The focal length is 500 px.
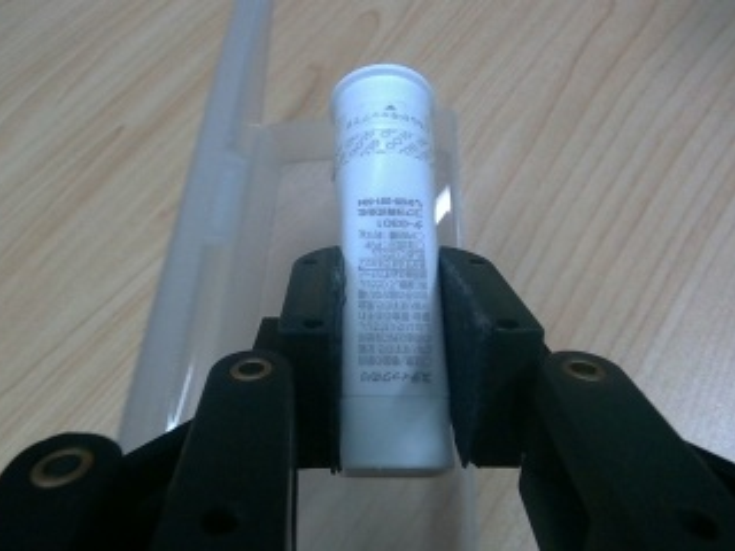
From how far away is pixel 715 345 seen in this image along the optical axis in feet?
0.47

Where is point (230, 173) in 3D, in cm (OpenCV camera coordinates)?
(-2.5, -1.9, 8.9)

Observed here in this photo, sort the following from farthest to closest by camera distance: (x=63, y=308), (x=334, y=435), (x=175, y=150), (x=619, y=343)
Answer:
(x=175, y=150)
(x=63, y=308)
(x=619, y=343)
(x=334, y=435)

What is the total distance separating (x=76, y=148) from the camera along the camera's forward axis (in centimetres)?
22.0

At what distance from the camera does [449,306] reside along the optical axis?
0.304ft

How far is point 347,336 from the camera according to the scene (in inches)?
3.59

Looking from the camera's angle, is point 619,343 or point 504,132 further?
point 504,132

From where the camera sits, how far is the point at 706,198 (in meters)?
0.17

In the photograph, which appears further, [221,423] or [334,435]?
[334,435]

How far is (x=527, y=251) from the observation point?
0.545ft

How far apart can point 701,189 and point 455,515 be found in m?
0.13

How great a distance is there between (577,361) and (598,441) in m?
0.02

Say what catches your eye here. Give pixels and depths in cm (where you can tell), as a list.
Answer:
- white tube [387,246]: 9.8 cm
- clear plastic tray [235,216]

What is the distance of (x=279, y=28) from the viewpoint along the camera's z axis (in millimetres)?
239

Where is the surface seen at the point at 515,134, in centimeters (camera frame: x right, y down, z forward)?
(5.5, -5.3, 18.9)

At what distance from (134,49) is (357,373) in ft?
0.79

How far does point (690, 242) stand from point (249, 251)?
14.5cm

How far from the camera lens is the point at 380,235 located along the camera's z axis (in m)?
0.10
